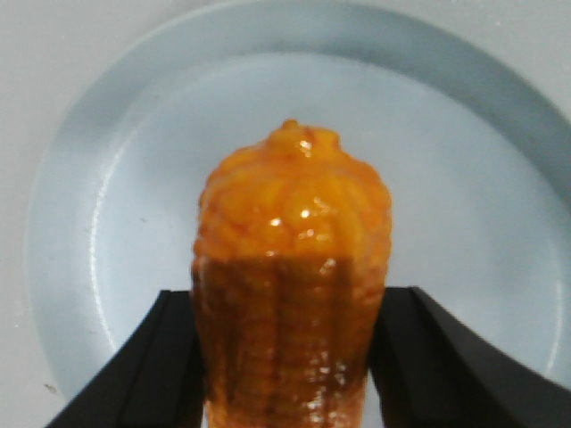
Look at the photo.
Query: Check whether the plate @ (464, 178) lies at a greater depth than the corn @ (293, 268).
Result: Yes.
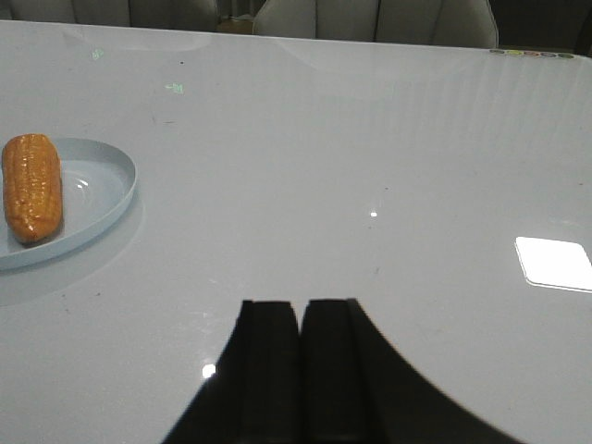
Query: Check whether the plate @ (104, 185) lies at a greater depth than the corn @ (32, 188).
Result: Yes.
